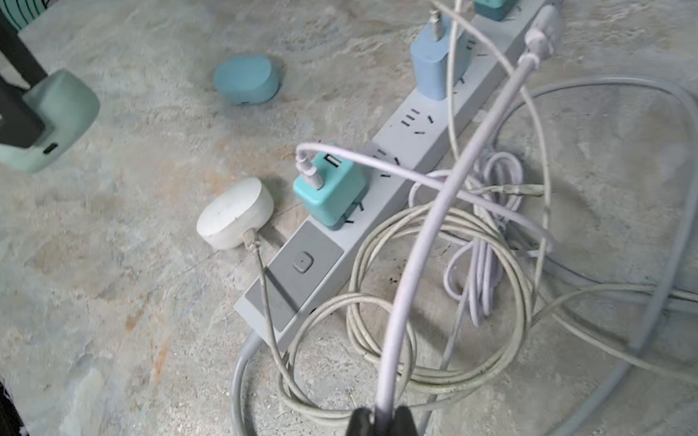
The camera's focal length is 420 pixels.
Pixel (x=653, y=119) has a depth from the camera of 308 mm.
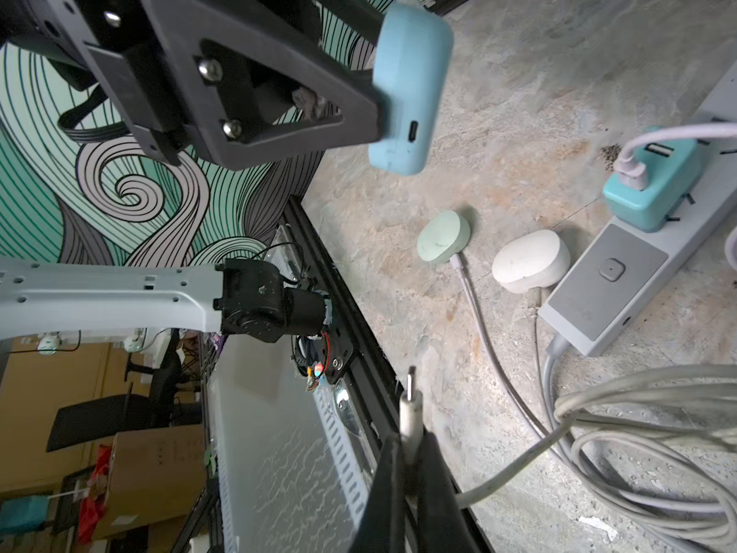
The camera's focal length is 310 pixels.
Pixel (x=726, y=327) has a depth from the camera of 159 mm.
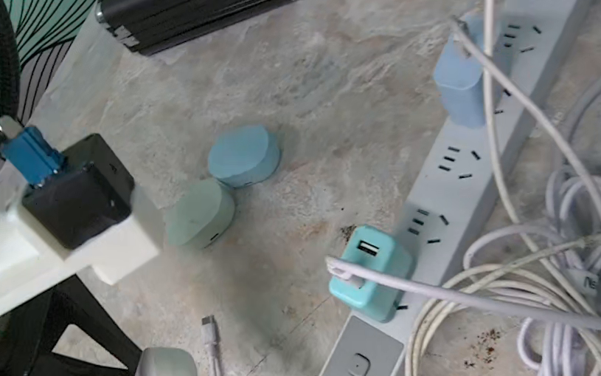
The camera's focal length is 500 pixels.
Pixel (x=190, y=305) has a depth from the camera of 396 mm.
